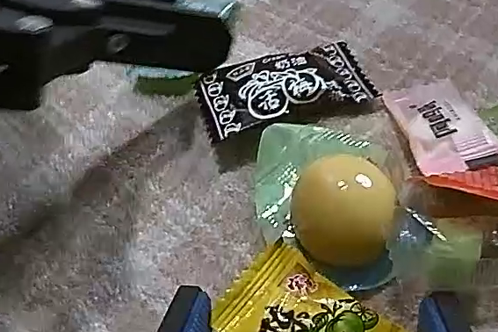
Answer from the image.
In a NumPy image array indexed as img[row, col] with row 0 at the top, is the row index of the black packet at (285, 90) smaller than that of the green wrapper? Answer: Yes
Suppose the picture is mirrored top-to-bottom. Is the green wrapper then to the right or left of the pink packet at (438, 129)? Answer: Left
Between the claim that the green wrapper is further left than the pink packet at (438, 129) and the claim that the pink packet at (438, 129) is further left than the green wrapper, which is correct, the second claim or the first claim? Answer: The first claim
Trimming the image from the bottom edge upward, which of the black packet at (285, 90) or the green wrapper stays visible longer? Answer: The black packet
